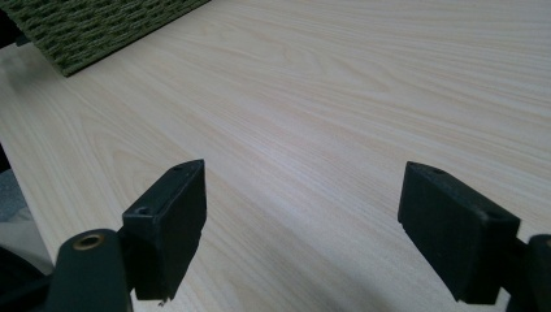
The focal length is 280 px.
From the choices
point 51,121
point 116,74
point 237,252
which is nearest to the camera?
point 237,252

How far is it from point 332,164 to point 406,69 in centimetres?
11.1

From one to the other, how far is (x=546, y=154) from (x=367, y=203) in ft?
0.332

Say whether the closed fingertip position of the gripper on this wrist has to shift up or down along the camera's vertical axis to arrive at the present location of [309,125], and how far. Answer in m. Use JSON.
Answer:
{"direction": "up", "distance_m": 0.029}

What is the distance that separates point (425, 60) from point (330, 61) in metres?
0.077

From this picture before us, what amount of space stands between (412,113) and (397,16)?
14.7cm

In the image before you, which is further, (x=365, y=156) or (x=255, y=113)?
(x=255, y=113)

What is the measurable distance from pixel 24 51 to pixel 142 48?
0.803 feet

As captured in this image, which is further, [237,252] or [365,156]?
[365,156]

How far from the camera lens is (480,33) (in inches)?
9.33

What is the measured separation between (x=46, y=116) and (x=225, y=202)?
0.820 ft

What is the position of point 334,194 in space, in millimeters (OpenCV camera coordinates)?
(35, 22, 164)

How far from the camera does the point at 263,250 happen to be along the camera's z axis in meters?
0.151

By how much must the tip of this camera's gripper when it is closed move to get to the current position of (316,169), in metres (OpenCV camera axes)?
(0.017, 0.002, 0.066)

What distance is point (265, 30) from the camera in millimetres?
321

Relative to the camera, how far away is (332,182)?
0.170m

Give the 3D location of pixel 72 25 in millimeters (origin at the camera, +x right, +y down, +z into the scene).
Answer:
(-234, -151, 323)

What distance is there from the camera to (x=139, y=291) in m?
0.068

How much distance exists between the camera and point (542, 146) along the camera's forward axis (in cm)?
15.7

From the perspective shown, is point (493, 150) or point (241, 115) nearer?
point (493, 150)

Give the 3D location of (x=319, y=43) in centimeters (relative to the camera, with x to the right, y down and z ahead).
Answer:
(4.3, -11.1, 27.8)

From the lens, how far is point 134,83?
0.989ft

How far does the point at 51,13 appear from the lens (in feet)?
1.011

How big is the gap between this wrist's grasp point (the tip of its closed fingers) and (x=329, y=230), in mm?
55

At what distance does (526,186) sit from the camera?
0.473 ft

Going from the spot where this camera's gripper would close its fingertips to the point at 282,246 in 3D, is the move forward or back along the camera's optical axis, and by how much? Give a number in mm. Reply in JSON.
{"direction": "forward", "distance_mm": 38}

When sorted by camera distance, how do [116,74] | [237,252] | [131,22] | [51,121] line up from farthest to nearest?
[131,22], [116,74], [51,121], [237,252]
